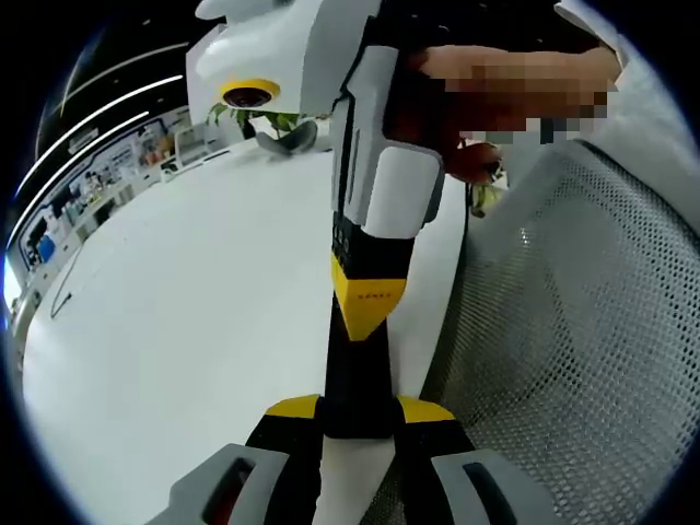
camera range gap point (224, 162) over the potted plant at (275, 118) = 10.0 cm.
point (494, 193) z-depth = 87.5 cm.
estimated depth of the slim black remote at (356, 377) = 12.1 cm.
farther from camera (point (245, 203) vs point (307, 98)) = Point (245, 203).
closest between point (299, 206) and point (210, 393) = Point (210, 393).
